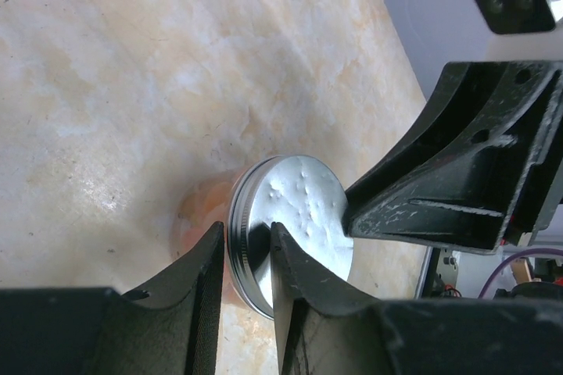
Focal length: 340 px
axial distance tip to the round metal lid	21 mm.
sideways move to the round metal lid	Right: 20 mm.
